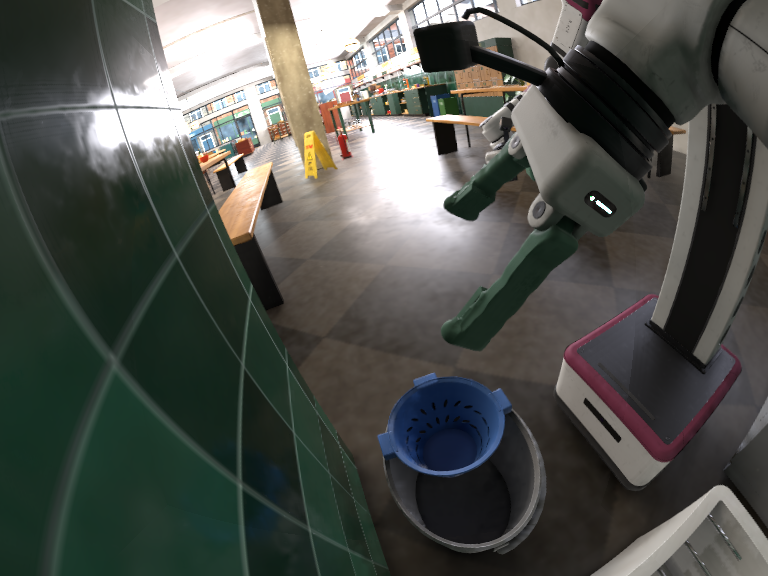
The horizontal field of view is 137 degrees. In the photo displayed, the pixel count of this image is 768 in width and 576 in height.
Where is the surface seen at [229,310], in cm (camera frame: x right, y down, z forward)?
(-18.8, 2.7, 35.9)

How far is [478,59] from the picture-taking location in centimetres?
11.7

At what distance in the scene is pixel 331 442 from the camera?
63.7cm

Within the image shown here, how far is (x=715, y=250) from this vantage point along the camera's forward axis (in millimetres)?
395

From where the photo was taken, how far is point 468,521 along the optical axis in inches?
23.67

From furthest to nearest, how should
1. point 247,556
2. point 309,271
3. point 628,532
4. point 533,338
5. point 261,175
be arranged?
point 261,175 → point 309,271 → point 533,338 → point 628,532 → point 247,556

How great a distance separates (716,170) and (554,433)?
748 millimetres

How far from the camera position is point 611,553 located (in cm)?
41.3

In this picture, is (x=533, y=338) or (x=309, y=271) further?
(x=309, y=271)

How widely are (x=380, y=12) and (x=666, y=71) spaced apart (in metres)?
10.945

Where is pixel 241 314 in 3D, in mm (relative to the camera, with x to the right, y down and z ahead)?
(-190, 35, 400)

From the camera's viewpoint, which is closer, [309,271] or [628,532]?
[628,532]

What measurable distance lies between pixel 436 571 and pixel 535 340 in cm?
79.4

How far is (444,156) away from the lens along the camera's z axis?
3472 millimetres

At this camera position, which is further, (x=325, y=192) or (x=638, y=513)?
(x=325, y=192)

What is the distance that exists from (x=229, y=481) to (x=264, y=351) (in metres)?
0.255

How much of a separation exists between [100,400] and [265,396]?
0.898 ft

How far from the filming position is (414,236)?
6.162 ft

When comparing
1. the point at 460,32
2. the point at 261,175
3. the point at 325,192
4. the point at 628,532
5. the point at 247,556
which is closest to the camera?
the point at 460,32

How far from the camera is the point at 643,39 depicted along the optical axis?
6.6cm

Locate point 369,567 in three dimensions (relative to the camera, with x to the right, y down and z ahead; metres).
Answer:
(-0.026, 0.502, 0.423)

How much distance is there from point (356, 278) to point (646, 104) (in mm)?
1565

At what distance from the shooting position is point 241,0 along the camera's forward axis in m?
4.167
